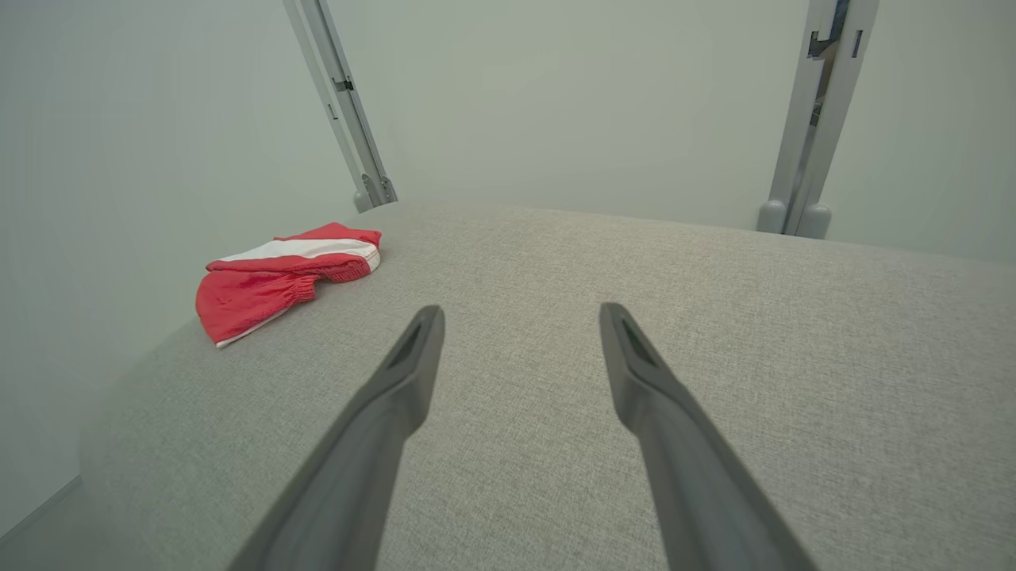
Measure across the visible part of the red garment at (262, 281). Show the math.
Actual size ≈ 19.9 cm
Edge pixels: (198, 314), (366, 230)
Size in pixels = √((366 - 198)² + (314 - 230)²) = 188 px
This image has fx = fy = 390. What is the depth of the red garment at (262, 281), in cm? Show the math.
Distance = focal length · actual size / size in pixels = 390 · 19.9 / 188 = 41.3 cm
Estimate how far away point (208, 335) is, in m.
0.419
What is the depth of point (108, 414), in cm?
36.3
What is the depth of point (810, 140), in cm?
62.8
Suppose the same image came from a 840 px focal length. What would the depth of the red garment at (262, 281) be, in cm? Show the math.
Distance = focal length · actual size / size in pixels = 840 · 19.9 / 188 = 88.9 cm
